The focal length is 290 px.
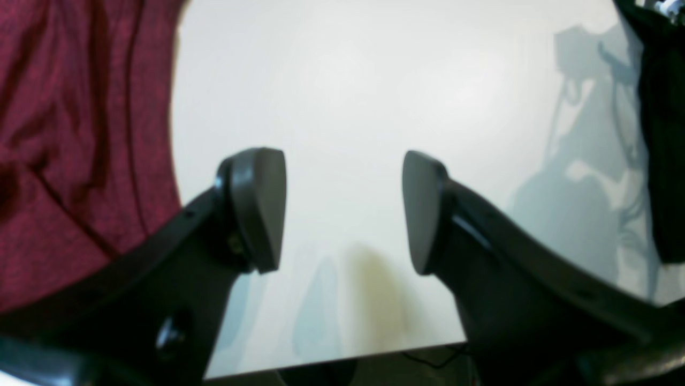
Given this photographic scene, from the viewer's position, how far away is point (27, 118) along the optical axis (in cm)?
13.6

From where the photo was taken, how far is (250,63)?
0.17 m

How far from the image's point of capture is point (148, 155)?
5.81 inches

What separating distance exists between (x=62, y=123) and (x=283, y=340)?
0.502 feet

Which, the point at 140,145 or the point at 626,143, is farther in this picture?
the point at 626,143

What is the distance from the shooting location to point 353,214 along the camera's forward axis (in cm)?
17.2

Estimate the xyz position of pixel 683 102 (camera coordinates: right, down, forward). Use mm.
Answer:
(280, -75, 236)

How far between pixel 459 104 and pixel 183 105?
17.2cm

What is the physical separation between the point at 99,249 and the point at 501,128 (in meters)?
0.25

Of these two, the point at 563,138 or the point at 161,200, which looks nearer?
the point at 161,200

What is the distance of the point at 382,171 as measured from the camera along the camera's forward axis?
18.0cm

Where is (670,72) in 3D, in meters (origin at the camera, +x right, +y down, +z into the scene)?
(0.277, -0.102, 0.242)

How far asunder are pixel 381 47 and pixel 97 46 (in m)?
0.16

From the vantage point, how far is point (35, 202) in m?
0.13

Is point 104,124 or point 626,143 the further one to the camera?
point 626,143

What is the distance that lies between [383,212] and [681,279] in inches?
11.12

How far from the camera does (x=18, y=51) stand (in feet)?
0.45

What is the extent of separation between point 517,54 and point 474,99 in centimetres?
5.9

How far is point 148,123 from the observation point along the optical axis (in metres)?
0.15

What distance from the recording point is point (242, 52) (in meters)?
0.17

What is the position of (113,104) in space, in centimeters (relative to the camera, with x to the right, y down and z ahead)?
(-11.5, -4.5, 14.6)
